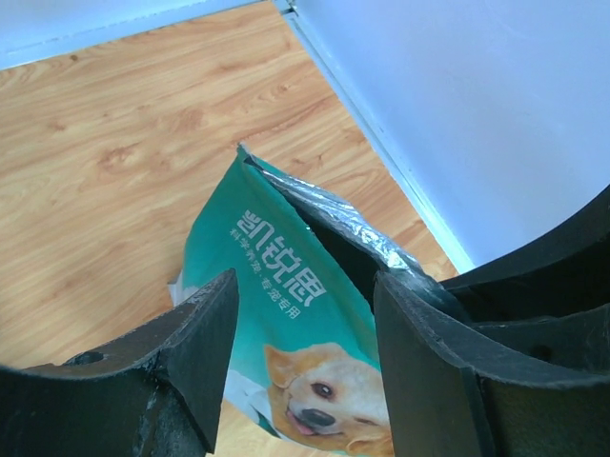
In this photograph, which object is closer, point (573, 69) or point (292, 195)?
point (292, 195)

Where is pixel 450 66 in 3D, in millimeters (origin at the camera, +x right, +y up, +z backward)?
(217, 243, -612)

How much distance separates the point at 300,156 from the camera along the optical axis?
62.0 centimetres

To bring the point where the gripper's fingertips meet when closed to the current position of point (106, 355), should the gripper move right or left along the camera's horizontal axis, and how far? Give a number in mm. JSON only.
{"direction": "left", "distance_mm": 37}

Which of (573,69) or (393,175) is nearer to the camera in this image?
(573,69)

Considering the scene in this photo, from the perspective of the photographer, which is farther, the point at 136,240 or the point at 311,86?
the point at 311,86

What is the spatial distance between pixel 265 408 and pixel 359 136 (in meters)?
0.50

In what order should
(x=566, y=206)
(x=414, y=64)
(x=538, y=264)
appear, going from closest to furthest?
(x=538, y=264) < (x=566, y=206) < (x=414, y=64)

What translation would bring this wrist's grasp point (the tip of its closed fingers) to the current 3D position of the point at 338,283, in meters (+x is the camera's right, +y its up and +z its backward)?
(0.014, -0.005, -0.031)

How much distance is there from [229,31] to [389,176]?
0.34 metres

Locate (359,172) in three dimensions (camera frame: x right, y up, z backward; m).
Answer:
(0.088, 0.089, -0.659)

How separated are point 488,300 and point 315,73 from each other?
59.0 centimetres

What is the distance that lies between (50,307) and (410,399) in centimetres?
44.7

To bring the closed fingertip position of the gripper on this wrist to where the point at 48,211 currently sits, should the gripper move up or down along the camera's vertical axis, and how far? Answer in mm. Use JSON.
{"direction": "up", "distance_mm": 37}

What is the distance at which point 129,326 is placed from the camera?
1.500 ft

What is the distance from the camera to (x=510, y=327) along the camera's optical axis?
14.6 cm

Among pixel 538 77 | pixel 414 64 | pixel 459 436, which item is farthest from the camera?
pixel 414 64

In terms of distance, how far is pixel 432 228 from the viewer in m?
0.70

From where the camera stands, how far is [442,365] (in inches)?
3.01

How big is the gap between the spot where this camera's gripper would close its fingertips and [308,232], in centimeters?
3.0

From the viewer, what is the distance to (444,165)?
709mm

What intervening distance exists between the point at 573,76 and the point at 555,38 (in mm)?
52

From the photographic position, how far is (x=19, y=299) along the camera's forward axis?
423mm

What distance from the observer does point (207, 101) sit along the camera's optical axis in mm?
584

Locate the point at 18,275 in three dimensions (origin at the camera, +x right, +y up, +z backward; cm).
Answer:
(-29.9, -4.9, -43.0)

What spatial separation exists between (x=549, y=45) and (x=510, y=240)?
1.023 ft

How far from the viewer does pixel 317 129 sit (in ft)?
2.13
